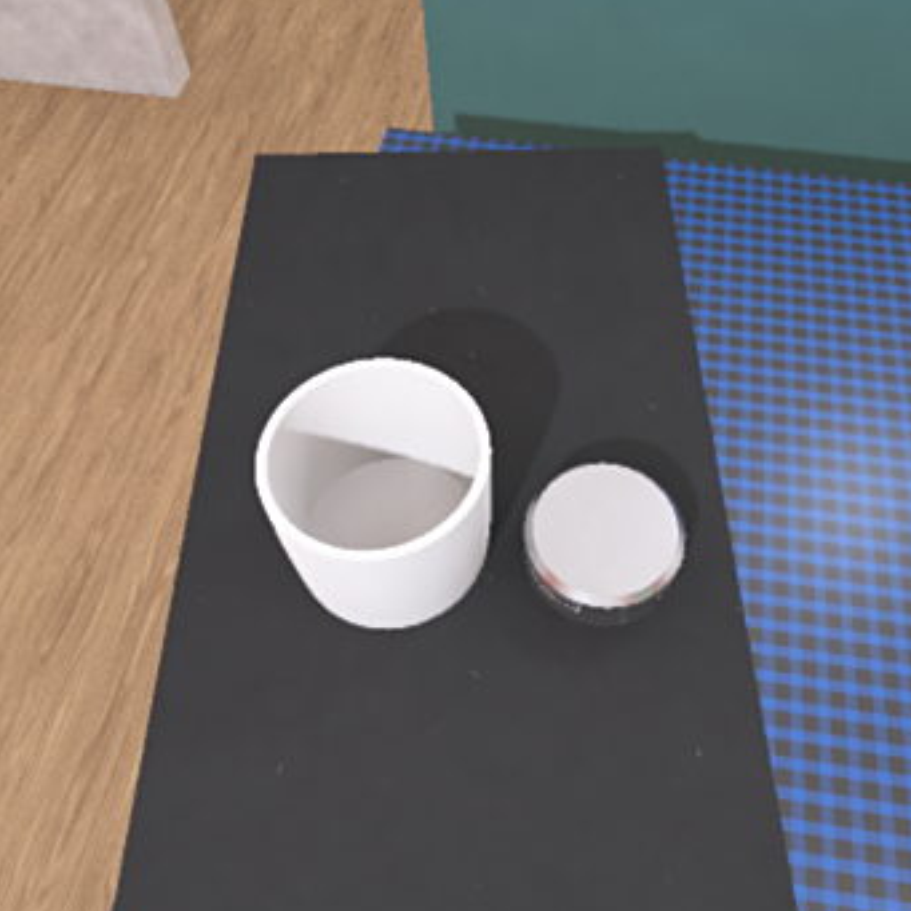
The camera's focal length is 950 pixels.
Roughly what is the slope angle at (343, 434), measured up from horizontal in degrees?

88°.

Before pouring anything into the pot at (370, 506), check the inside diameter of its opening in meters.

0.103 m.

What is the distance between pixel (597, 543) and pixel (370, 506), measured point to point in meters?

0.135 m.

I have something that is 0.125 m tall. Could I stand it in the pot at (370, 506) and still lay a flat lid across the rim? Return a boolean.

False

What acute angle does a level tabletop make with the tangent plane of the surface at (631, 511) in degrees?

0°.

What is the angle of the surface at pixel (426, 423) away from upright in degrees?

2°.

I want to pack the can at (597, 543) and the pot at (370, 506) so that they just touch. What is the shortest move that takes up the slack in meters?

0.019 m.

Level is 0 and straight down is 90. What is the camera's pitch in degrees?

59°.

